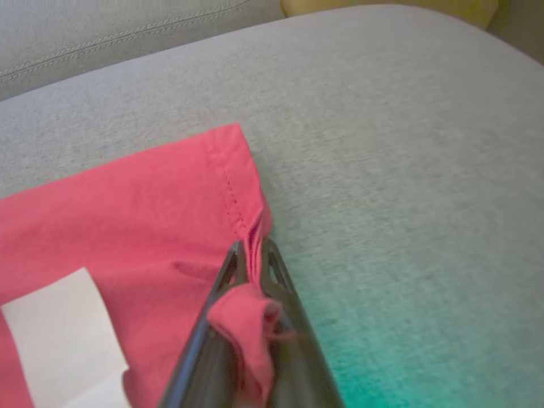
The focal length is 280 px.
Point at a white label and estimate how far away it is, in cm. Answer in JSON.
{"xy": [63, 334], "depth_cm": 9.7}
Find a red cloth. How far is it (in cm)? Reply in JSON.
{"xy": [85, 226], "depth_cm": 11.7}
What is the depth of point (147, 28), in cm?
32.4
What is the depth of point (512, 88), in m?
0.161
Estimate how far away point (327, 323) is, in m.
0.096
